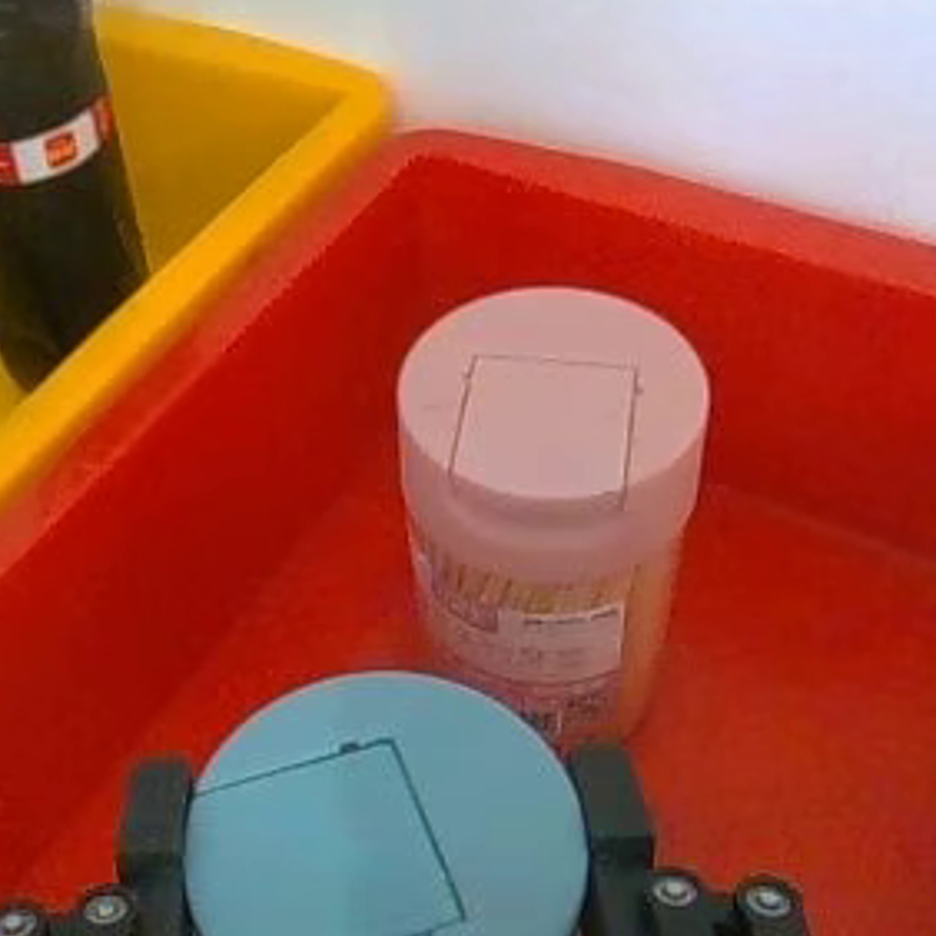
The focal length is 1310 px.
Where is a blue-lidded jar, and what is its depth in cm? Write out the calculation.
Pixel: (376, 858)
Edge pixels: (184, 858), (589, 858)
Size in pixels = 589 - 184 = 405 px
True size: about 4.6 cm
Depth = focal length * true size / size in pixels = 1310 * 4.6 / 405 = 14.9 cm
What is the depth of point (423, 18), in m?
0.29
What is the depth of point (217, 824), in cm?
15.2
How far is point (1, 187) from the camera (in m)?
0.29
